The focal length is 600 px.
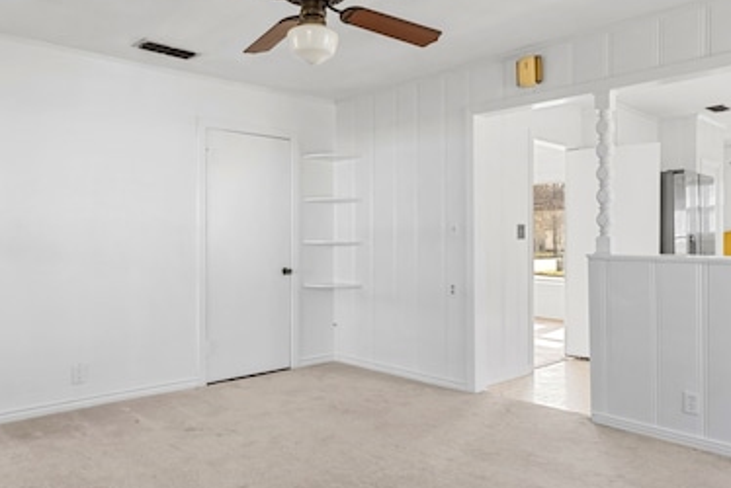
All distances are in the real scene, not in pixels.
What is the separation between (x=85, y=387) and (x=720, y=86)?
19.5ft

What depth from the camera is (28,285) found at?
13.2 feet

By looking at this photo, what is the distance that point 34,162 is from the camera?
161 inches

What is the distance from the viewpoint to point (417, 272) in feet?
17.1

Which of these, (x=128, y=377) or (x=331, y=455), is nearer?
(x=331, y=455)

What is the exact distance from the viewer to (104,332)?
173 inches

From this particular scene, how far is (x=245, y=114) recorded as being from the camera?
529 centimetres

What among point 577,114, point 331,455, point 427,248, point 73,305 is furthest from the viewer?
point 577,114

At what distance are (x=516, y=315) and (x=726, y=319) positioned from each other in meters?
2.01

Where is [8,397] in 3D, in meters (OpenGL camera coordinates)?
(-2.41, -1.04, -3.93)

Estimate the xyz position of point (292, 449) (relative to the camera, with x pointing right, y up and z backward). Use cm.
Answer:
(-43, -120, -345)

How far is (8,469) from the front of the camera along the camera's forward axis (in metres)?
3.11

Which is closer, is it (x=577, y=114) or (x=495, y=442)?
(x=495, y=442)

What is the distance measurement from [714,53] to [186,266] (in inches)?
153

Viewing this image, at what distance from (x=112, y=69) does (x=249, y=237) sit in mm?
1717

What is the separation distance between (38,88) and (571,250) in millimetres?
4949

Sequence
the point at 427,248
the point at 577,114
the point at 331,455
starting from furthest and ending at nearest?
the point at 577,114, the point at 427,248, the point at 331,455

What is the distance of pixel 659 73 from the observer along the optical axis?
12.2 feet

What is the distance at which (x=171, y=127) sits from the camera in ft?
15.7

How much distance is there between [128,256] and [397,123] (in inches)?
100

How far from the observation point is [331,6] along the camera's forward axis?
271 centimetres

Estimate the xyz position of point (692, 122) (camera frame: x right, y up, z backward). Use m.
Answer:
(3.59, 1.33, -6.80)
